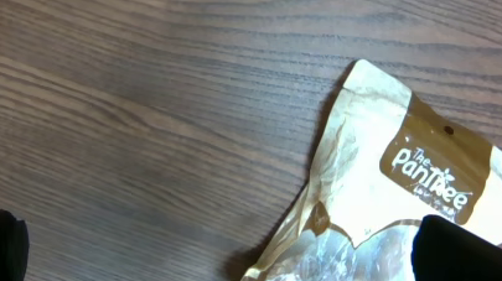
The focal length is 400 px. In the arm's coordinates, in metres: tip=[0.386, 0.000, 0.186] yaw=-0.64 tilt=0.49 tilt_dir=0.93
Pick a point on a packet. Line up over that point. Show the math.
Packet: at (404, 167)
Where the gripper would land: (210, 148)
Gap right in the image ≈ 0.125 m
Gap up in the image ≈ -0.008 m
Image right, in the arm's axes = (cos(yaw), sin(yaw)) = (cos(-0.64), sin(-0.64)) = (0.802, -0.597)
Image up, in the arm's axes = (-sin(yaw), cos(yaw)) = (0.597, 0.802)
Move = gap right × image right + gap up × image up = 0.125 × (0.802, -0.597) + (-0.008) × (0.597, 0.802) = (0.095, -0.081) m
Goal = tip + move = (0.386, 0.000) + (0.095, -0.081) = (0.481, -0.081) m
Length of the move = √(0.095² + (-0.081)²) = 0.125 m
Lined up before the move (within 0.02 m)? 0.125 ≥ 0.02, so no
